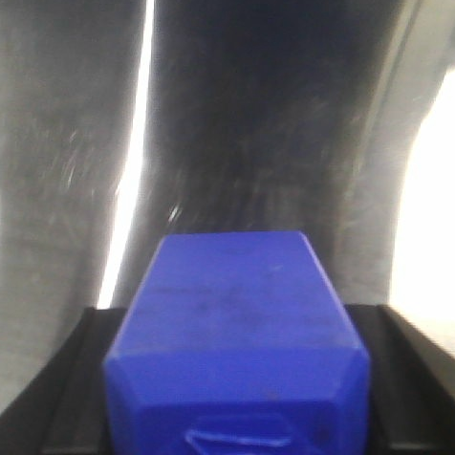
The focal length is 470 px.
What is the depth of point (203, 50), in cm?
29.7
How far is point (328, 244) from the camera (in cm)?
25.8
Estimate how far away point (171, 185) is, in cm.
26.8
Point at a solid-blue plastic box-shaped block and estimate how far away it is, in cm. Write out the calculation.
Pixel: (238, 357)
Endpoints: (114, 343), (361, 343)
Apparent size = 361 - 114 = 247 px
True size ~ 3.8 cm
Depth = focal length * true size / apparent size = 470 * 3.8 / 247 = 7.2 cm
